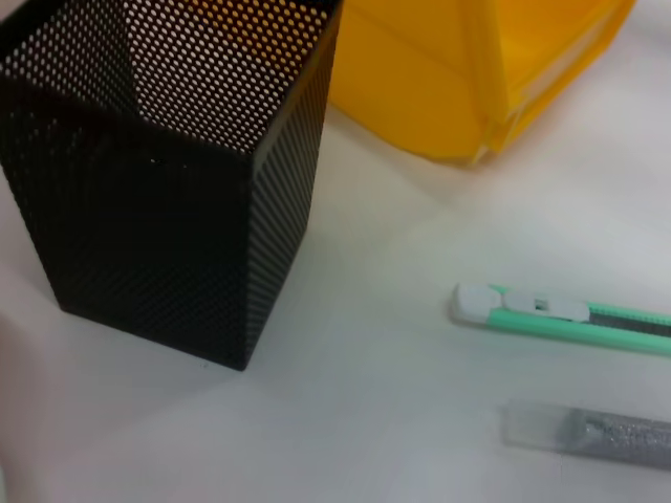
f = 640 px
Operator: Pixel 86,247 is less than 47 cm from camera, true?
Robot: Yes
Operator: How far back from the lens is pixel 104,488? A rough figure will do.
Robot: 20 cm or so.
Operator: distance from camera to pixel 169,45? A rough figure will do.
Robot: Around 21 cm.
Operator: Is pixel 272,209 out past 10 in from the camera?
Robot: No
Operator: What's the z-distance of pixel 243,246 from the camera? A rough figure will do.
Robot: The camera is 17 cm from pixel 243,246.
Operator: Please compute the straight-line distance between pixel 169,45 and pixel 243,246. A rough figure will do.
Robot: Around 9 cm.
